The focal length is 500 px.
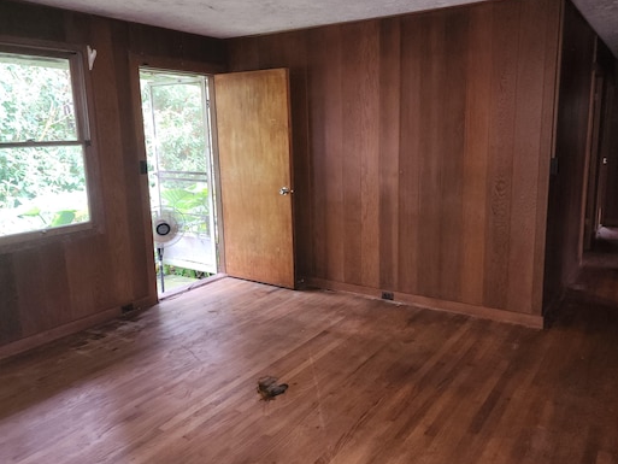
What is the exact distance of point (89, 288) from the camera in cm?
395

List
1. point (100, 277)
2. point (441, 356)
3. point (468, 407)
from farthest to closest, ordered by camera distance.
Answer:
1. point (100, 277)
2. point (441, 356)
3. point (468, 407)

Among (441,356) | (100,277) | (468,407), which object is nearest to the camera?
(468,407)

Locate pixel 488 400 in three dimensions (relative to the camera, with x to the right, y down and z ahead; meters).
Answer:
(0.99, 0.92, 2.71)

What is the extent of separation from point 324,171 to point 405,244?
1022 mm

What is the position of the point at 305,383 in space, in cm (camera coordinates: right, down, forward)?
(-2, 90, 297)

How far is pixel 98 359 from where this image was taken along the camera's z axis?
341 cm

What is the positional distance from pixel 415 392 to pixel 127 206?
8.97 ft

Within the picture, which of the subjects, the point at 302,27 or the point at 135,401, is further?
the point at 302,27

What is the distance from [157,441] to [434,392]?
1.50m

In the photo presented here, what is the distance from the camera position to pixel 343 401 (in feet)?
9.05

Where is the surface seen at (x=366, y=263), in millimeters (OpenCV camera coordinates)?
(527, 283, 4496)

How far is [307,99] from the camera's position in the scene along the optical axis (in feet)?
15.0

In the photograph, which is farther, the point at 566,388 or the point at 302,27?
the point at 302,27

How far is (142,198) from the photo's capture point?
4.28 meters

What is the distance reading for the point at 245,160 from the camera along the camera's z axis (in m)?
4.86

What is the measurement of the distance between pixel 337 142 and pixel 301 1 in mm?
1316

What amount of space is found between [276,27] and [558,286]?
333cm

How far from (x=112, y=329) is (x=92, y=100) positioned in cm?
176

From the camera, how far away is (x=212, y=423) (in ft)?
8.55

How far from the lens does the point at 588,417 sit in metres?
2.51

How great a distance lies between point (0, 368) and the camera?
3.34 m

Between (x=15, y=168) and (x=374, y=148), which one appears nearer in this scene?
(x=15, y=168)
